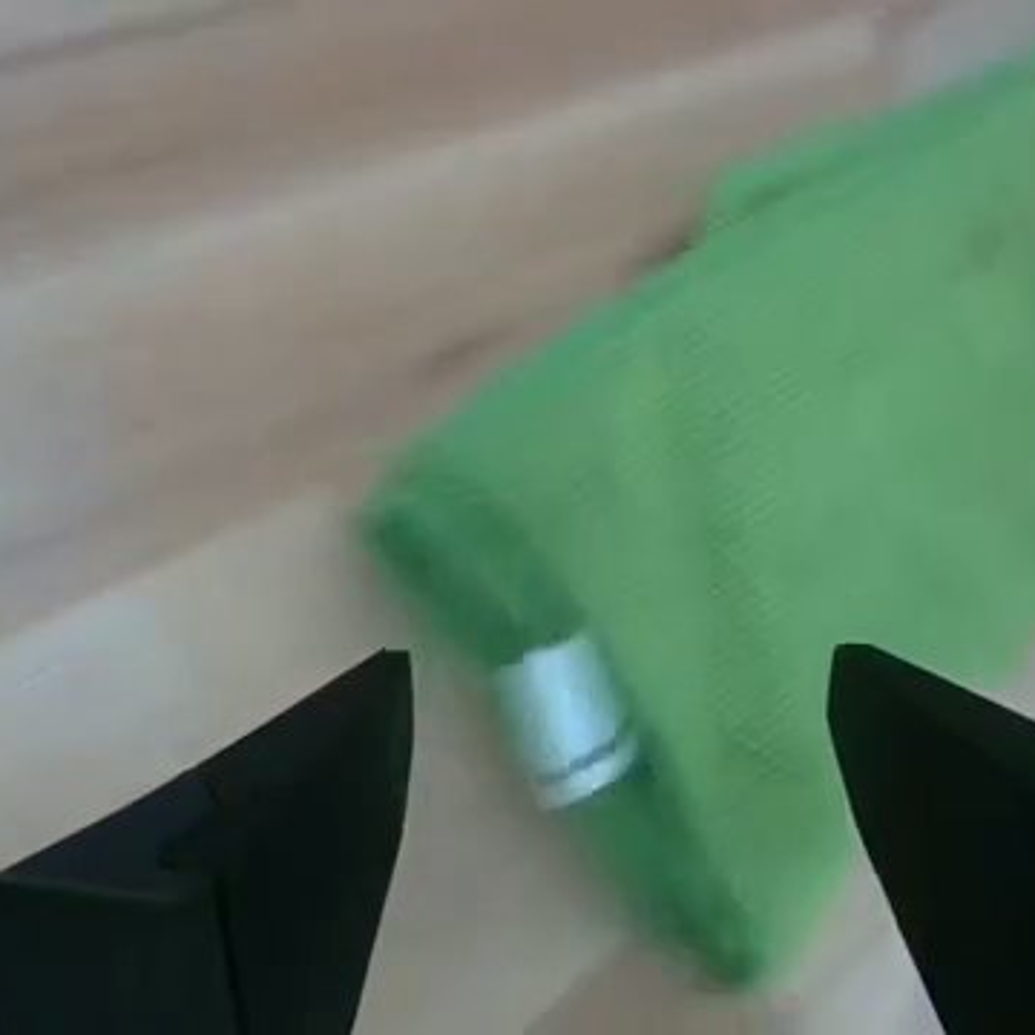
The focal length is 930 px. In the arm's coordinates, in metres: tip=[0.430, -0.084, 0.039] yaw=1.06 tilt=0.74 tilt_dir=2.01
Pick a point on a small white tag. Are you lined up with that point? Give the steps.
Small white tag: at (559, 700)
Where the gripper would land if lowered straight down: (474, 703)
Offset right in the picture: about 0.010 m
Offset up in the picture: about 0.001 m
Picture right, in the arm's axes = (cos(yaw), sin(yaw)) = (cos(1.06), sin(1.06)) = (0.489, 0.872)
Picture up, in the arm's axes = (-sin(yaw), cos(yaw)) = (-0.872, 0.489)
Move = offset right * picture right + offset up * picture up = 0.010 * (0.489, 0.872) + 0.001 * (-0.872, 0.489) = (0.004, 0.009) m
Target = tip + move = (0.430, -0.084) + (0.004, 0.009) = (0.434, -0.075) m
Length of the move = sqrt(0.004^2 + 0.009^2) = 0.010 m
Lined up (within 0.02 m)? 0.010 < 0.02, so yes
